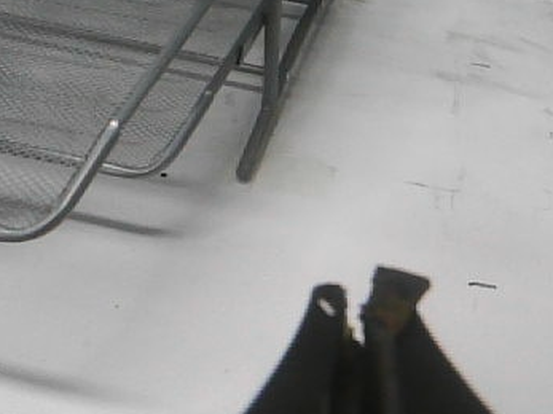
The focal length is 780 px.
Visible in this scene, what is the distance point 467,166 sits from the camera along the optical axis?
494mm

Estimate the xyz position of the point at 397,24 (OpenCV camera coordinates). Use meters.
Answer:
(0.096, -0.144, 0.607)

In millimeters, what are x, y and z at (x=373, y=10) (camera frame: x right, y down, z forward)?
(78, -159, 621)

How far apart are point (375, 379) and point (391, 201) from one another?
1.266ft

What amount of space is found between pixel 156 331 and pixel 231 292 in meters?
0.043

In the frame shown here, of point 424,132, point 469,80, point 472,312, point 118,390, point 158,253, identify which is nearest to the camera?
point 118,390

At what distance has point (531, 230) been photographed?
455 mm

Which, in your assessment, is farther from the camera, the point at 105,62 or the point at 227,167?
the point at 105,62

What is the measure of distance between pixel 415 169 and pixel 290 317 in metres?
0.138

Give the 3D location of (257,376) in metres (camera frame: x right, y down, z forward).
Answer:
(-0.009, 0.080, 0.389)

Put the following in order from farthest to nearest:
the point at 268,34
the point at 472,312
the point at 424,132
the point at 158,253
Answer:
the point at 424,132, the point at 268,34, the point at 158,253, the point at 472,312

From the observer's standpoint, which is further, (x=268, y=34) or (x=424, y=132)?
(x=424, y=132)

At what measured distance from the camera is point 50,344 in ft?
1.318

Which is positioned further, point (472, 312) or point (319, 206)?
point (319, 206)

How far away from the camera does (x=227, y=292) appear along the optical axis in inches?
16.71

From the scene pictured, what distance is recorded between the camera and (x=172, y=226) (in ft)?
1.494

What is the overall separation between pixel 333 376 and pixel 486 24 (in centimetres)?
57.0

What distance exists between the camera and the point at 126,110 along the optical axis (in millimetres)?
337

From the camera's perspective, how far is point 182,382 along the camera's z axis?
1.269 ft

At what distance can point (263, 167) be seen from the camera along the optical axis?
19.33 inches

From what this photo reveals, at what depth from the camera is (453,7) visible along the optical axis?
0.625m

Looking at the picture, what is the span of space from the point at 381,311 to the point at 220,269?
1.105 feet

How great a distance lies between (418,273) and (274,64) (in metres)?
0.159
